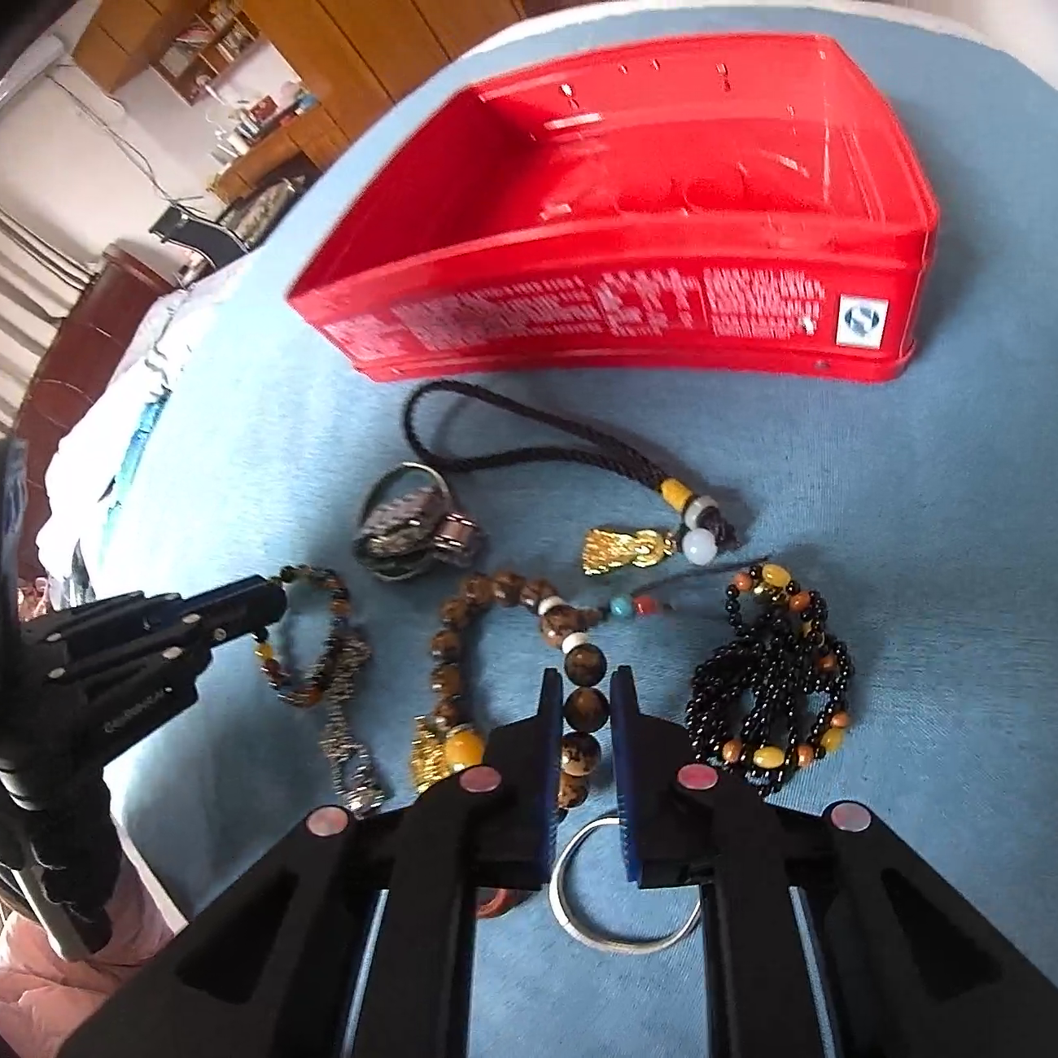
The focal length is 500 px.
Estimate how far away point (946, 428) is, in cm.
13.1
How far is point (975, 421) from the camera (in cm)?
12.8
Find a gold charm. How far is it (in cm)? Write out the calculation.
Position in the image: (605, 548)
Endpoints: (582, 551), (674, 551)
Apparent size = 674 - 582 = 92 px
Physical size: about 2.8 cm
Depth = focal length * physical size / apparent size = 500 * 2.8 / 92 = 15.2 cm
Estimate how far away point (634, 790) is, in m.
0.07
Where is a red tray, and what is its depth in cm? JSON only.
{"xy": [682, 200], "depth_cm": 20.2}
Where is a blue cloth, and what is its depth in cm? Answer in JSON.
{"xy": [1012, 523], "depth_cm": 11.5}
